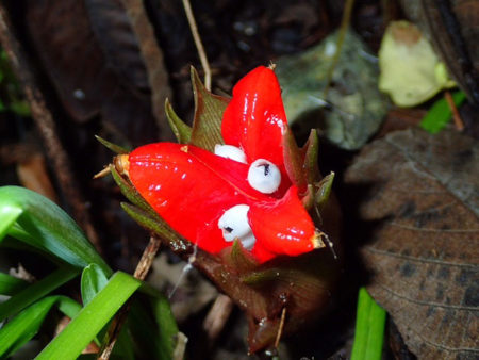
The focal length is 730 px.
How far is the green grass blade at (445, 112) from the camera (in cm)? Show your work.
Edges: (459, 90), (427, 131)
True size ≈ 2.0 cm
Size in pixels = √((459 - 427)² + (131 - 90)²) = 52 px
Distance = focal length × true size / size in pixels = 730 × 2.0 / 52 = 28.1 cm
